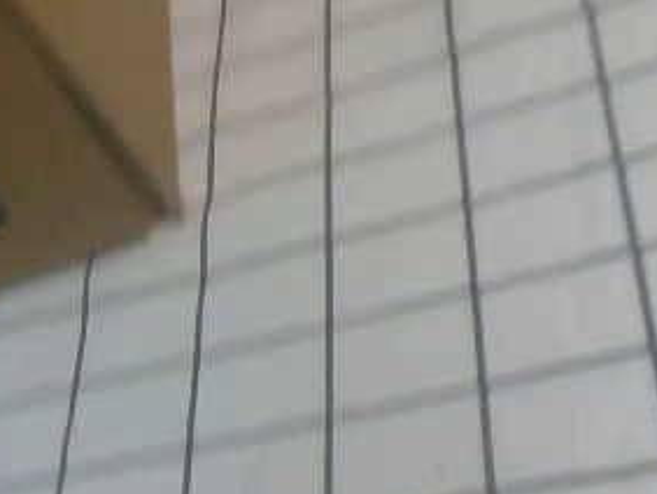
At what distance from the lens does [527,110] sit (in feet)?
1.609

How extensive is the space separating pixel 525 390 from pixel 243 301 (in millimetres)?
112

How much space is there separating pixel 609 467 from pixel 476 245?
3.86 inches

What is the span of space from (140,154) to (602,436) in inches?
7.71

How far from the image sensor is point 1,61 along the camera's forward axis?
0.447 m

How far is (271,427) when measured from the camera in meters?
0.437

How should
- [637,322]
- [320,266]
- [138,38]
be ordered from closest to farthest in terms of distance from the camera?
[637,322] → [320,266] → [138,38]

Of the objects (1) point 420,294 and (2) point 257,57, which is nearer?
(1) point 420,294

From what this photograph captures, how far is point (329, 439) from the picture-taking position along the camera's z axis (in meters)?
0.425

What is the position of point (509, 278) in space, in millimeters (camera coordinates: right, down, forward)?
(54, 10, 442)

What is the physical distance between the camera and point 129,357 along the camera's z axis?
484mm

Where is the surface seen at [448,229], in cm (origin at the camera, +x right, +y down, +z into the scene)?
(3.8, -0.5, 46.7)

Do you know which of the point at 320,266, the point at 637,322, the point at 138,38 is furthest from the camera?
the point at 138,38

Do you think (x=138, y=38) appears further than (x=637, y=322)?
Yes

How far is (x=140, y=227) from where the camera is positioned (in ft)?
1.701

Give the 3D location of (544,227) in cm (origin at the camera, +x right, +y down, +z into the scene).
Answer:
(6.6, -0.5, 45.1)

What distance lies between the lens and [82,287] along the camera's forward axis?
51.9 cm

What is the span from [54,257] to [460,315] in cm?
16.6

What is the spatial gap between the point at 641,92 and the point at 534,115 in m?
0.034

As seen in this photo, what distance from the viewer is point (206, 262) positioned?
503mm

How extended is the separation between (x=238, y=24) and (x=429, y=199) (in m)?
0.158

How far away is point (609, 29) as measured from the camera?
0.503m

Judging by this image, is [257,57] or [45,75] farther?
[257,57]
